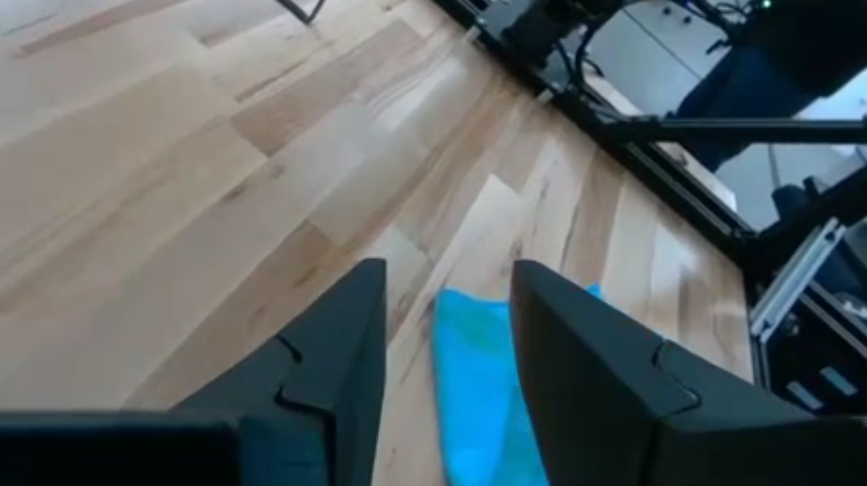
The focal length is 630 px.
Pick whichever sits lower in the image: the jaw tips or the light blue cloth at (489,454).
The light blue cloth at (489,454)
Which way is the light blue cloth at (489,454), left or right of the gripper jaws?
Right
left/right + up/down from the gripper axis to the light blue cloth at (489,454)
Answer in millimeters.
Right 38 millimeters / down 205 millimeters
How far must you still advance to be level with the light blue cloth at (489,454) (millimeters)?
178 millimeters
